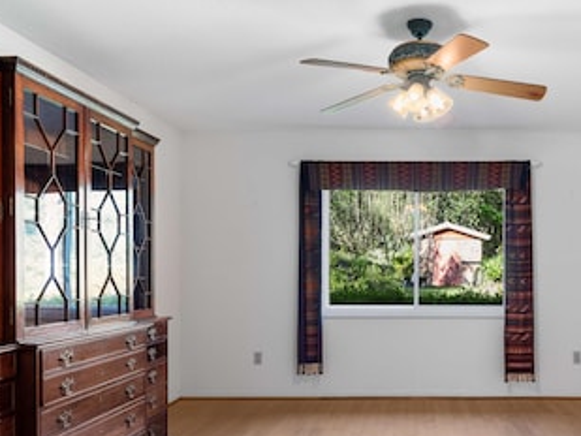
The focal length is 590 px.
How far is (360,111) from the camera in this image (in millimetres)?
4756

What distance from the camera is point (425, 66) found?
2.91 metres

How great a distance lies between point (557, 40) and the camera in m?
3.11

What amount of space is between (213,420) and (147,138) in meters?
2.17

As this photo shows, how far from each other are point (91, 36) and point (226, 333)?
9.12 ft

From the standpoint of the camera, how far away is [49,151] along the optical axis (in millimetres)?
3066

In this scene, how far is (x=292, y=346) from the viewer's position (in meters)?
5.31

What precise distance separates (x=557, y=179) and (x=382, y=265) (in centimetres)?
177

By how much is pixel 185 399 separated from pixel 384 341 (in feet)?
6.05

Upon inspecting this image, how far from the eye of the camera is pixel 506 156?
5124 millimetres

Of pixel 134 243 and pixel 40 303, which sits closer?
pixel 40 303

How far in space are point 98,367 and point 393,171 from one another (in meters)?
2.98

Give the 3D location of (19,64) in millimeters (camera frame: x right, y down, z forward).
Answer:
(-1104, -629, 2859)

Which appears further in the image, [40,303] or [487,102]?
[487,102]

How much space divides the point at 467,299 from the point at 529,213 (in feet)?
3.16

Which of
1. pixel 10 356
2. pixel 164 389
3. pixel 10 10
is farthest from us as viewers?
pixel 164 389

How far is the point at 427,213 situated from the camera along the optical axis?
537 cm

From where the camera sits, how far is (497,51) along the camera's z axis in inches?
130

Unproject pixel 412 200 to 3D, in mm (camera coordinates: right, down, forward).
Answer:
(1129, -164, 5381)

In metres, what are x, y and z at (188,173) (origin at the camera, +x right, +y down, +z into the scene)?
(-0.86, -0.38, 5.68)

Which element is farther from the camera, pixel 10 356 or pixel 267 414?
pixel 267 414

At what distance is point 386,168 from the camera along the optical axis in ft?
17.1

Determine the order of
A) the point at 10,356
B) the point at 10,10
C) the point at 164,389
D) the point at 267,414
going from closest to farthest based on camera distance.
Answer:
the point at 10,356 → the point at 10,10 → the point at 164,389 → the point at 267,414
